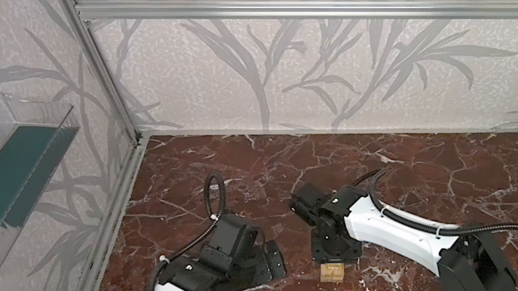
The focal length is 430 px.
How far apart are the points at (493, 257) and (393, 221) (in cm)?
14.3
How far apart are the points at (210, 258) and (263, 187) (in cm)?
49.2
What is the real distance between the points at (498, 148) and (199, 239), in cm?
90.8
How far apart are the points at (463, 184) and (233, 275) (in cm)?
71.0
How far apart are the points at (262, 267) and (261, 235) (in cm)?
9.5
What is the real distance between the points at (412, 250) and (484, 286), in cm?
10.4
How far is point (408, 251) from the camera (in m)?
0.616
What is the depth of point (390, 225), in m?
0.627
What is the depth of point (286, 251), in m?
1.000
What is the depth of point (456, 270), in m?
0.535
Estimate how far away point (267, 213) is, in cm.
106.7
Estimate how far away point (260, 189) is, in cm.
111.6
